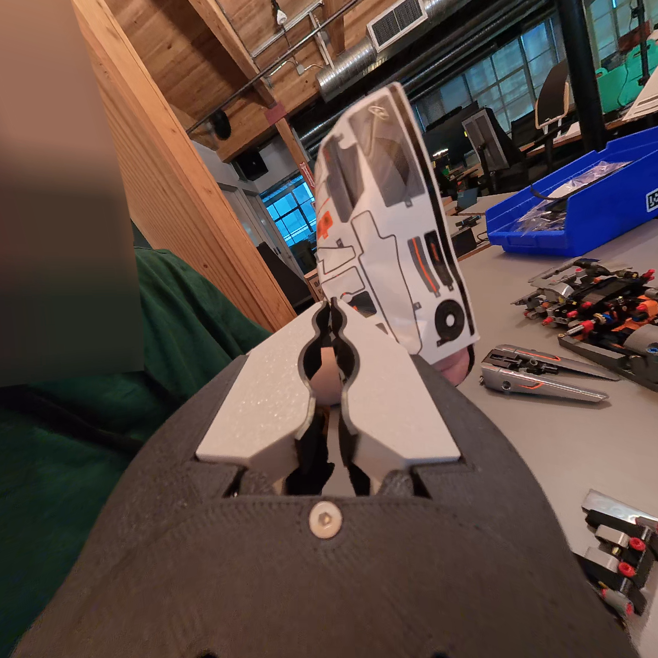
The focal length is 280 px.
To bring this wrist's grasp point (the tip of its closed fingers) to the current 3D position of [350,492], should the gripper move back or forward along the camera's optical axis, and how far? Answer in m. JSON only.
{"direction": "forward", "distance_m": 0.138}

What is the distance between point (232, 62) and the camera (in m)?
3.513

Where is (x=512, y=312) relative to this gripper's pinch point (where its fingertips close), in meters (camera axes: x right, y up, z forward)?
(0.276, 0.010, 0.264)

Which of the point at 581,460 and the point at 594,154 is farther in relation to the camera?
the point at 594,154

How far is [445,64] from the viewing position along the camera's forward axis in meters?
4.972

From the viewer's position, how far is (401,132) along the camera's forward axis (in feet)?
0.421

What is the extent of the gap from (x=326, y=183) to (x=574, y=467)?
0.883 feet

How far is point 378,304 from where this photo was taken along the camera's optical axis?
14.4cm

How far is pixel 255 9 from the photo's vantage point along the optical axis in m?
3.112

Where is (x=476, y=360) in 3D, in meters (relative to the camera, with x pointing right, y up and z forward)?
(0.196, -0.041, 0.368)

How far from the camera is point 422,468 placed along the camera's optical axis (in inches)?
2.43

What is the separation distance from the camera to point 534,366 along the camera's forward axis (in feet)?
0.959

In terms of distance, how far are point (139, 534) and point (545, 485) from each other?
266mm

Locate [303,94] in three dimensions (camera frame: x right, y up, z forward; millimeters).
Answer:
(-391, 3592, 4228)

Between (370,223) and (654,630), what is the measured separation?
244mm

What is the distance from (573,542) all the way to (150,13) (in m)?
4.383

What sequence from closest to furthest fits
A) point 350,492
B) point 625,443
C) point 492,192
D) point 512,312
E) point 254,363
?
1. point 254,363
2. point 625,443
3. point 350,492
4. point 512,312
5. point 492,192

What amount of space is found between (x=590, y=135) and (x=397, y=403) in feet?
3.862

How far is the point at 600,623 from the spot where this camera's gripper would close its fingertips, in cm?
13.2

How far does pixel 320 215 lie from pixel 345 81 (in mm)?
5175

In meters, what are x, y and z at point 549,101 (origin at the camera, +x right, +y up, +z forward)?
(1.875, 1.927, 2.343)

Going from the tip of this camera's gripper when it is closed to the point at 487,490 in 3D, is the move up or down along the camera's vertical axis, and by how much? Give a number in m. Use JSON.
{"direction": "down", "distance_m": 0.049}

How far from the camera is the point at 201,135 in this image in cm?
434.3

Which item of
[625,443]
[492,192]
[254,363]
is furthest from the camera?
[492,192]

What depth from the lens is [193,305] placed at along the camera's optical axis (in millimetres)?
362

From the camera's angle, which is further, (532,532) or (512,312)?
(512,312)

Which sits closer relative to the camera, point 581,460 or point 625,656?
point 625,656
